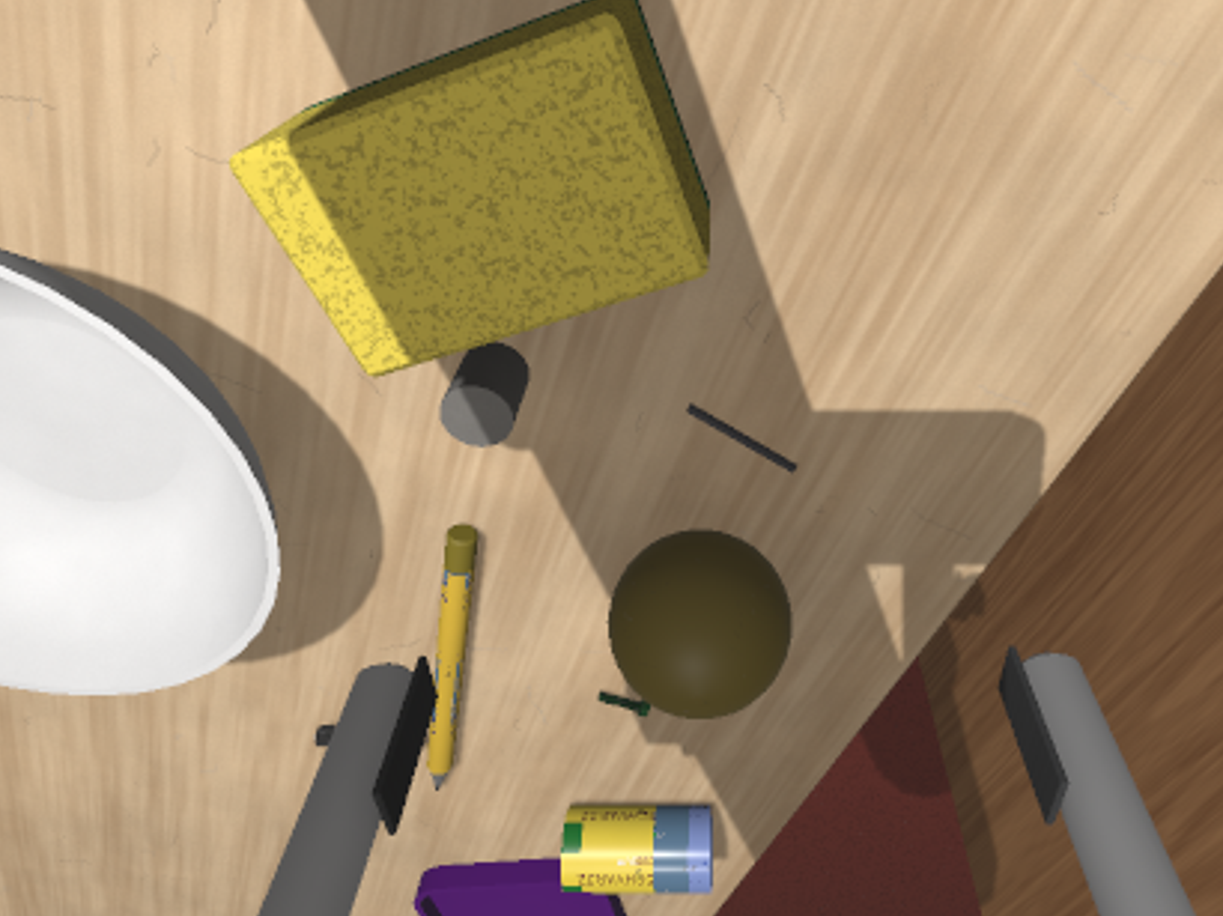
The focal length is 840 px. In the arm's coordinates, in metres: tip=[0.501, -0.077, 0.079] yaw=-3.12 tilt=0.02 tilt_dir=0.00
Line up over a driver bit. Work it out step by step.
Driver bit: at (741, 437)
Spot straight below the gripper: (717, 327)
Offset right in the image: about 0.006 m
Offset up in the image: about -0.035 m
Image right, in the arm's axes = (cos(yaw), sin(yaw)) = (cos(-3.12), sin(-3.12)) = (-1.000, -0.022)
Image up, in the arm's axes = (-sin(yaw), cos(yaw)) = (0.022, -1.000)
Move = offset right * image right + offset up * image up = 0.006 * (-1.000, -0.022) + (-0.035) * (0.022, -1.000) = (-0.007, 0.035) m
Target = tip + move = (0.501, -0.077) + (-0.007, 0.035) = (0.494, -0.042) m
Distance to move = sqrt((-0.007)^2 + 0.035^2) = 0.036 m
Lined up to begin with (within 0.02 m)? 0.036 >= 0.02, so no
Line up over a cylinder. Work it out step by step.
Cylinder: at (484, 395)
Spot straight below the gripper: (717, 327)
Offset right in the image: about -0.061 m
Offset up in the image: about -0.006 m
Image right, in the arm's axes = (cos(yaw), sin(yaw)) = (cos(-3.12), sin(-3.12)) = (-1.000, -0.022)
Image up, in the arm's axes = (-sin(yaw), cos(yaw)) = (0.022, -1.000)
Move = offset right * image right + offset up * image up = -0.061 * (-1.000, -0.022) + (-0.006) * (0.022, -1.000) = (0.061, 0.007) m
Target = tip + move = (0.501, -0.077) + (0.061, 0.007) = (0.562, -0.070) m
Distance to move = sqrt(0.061^2 + 0.007^2) = 0.061 m
Lined up to begin with (within 0.02 m)? 0.061 >= 0.02, so no
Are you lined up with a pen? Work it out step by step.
Pen: at (451, 645)
Spot straight below the gripper: (717, 327)
Offset right in the image: about -0.096 m
Offset up in the image: about -0.119 m
Image right, in the arm's axes = (cos(yaw), sin(yaw)) = (cos(-3.12), sin(-3.12)) = (-1.000, -0.022)
Image up, in the arm's axes = (-sin(yaw), cos(yaw)) = (0.022, -1.000)
Move = offset right * image right + offset up * image up = -0.096 * (-1.000, -0.022) + (-0.119) * (0.022, -1.000) = (0.093, 0.121) m
Target = tip + move = (0.501, -0.077) + (0.093, 0.121) = (0.594, 0.044) m
Distance to move = sqrt(0.093^2 + 0.121^2) = 0.153 m
Lined up (within 0.02 m)? 0.153 >= 0.02, so no
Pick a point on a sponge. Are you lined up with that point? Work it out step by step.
Sponge: at (487, 189)
Spot straight below the gripper: (717, 327)
Offset right in the image: about -0.046 m
Offset up in the image: about 0.055 m
Image right, in the arm's axes = (cos(yaw), sin(yaw)) = (cos(-3.12), sin(-3.12)) = (-1.000, -0.022)
Image up, in the arm's axes = (-sin(yaw), cos(yaw)) = (0.022, -1.000)
Move = offset right * image right + offset up * image up = -0.046 * (-1.000, -0.022) + 0.055 * (0.022, -1.000) = (0.047, -0.054) m
Target = tip + move = (0.501, -0.077) + (0.047, -0.054) = (0.548, -0.131) m
Distance to move = sqrt(0.047^2 + (-0.054)^2) = 0.072 m
Lined up (within 0.02 m)? 0.072 >= 0.02, so no
